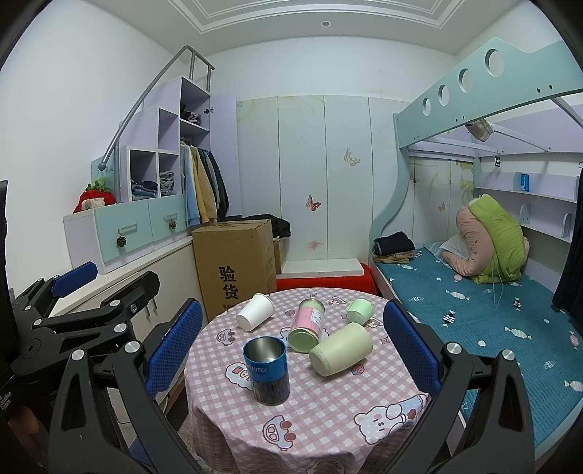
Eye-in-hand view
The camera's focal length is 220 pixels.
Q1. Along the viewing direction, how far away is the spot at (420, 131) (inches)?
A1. The spot at (420, 131) sits about 47.2in away.

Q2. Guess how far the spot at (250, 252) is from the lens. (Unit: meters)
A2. The camera is 1.252m from the spot at (250, 252).

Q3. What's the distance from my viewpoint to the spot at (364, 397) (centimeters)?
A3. It's 29.5cm away.

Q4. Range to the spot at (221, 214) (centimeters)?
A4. Looks like 176.6cm.

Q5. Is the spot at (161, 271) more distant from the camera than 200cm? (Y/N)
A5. N

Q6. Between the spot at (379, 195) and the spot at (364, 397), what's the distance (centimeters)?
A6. Best guess: 174.4cm.

